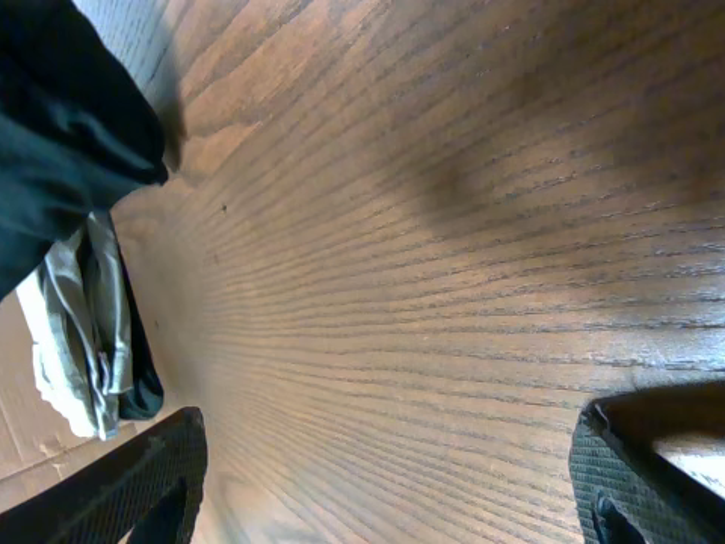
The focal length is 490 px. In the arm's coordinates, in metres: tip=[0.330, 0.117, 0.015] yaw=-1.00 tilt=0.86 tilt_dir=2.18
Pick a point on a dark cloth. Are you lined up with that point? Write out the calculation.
Dark cloth: at (38, 138)
Spot straight below the gripper: (491, 384)
Gap right in the picture ≈ -0.196 m
Gap up in the picture ≈ 0.033 m
Picture right, in the arm's axes = (cos(yaw), sin(yaw)) = (cos(-1.00), sin(-1.00)) = (0.540, -0.841)
Picture up, in the arm's axes = (-sin(yaw), cos(yaw)) = (0.841, 0.540)
Move = gap right × picture right + gap up × picture up = -0.196 × (0.540, -0.841) + 0.033 × (0.841, 0.540) = (-0.078, 0.183) m
Goal = tip + move = (0.330, 0.117) + (-0.078, 0.183) = (0.252, 0.300) m
Length of the move = √((-0.078)² + 0.183²) = 0.199 m
Lined up (within 0.02 m)? 0.199 ≥ 0.02, so no
